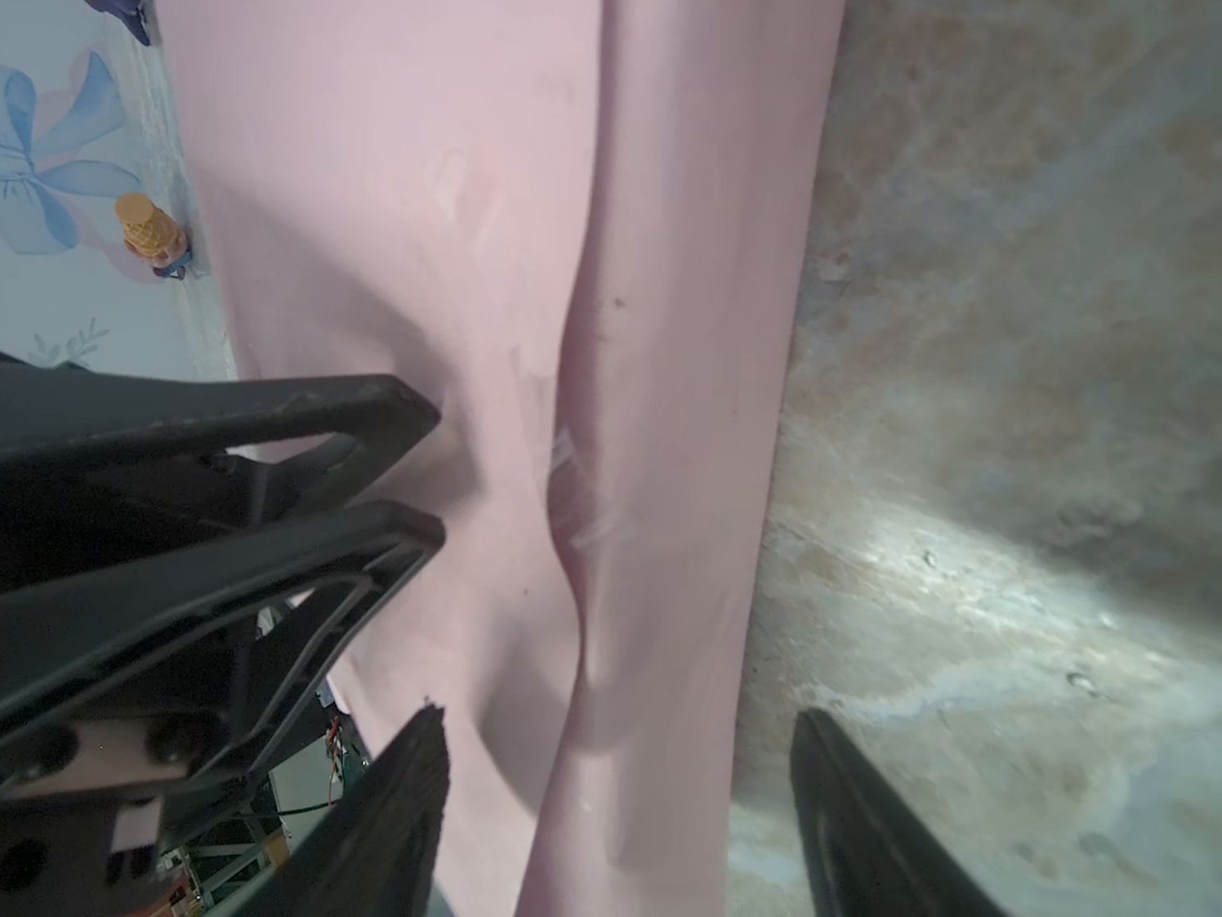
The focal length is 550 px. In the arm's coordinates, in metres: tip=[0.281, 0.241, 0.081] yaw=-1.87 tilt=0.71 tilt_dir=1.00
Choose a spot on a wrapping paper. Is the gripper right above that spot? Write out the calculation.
Wrapping paper: pixel (501, 138)
Going straight down, the gripper lands at: (799, 568)
Gap right in the image ~ -0.007 m
Gap up in the image ~ 0.087 m
Image right, in the arm's axes = (cos(yaw), sin(yaw)) = (cos(-1.87), sin(-1.87)) = (-0.295, -0.956)
Image up, in the arm's axes = (-sin(yaw), cos(yaw)) = (0.956, -0.295)
Move = gap right * image right + gap up * image up = -0.007 * (-0.295, -0.956) + 0.087 * (0.956, -0.295) = (0.085, -0.019) m
Goal = tip + move = (0.281, 0.241) + (0.085, -0.019) = (0.366, 0.222) m
Length of the move = sqrt(0.085**2 + (-0.019)**2) = 0.087 m
Lined up (within 0.02 m)? 0.087 >= 0.02, so no
